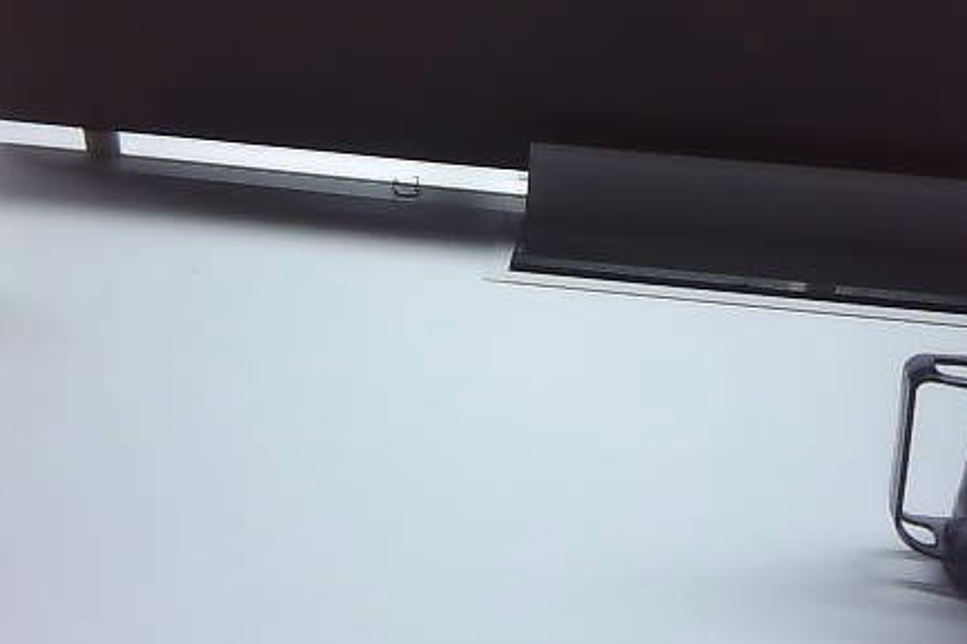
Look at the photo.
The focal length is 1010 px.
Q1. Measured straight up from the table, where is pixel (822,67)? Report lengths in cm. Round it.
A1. Its height is 12 centimetres.

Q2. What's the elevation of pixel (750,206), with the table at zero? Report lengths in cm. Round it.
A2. Its height is 3 centimetres.

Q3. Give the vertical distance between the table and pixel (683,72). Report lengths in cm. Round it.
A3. Its height is 10 centimetres.

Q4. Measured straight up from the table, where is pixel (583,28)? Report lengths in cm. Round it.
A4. It's 13 centimetres up.

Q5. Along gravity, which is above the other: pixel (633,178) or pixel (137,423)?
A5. Pixel (633,178) is higher.

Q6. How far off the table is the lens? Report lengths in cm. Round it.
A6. The camera is at 24 centimetres.

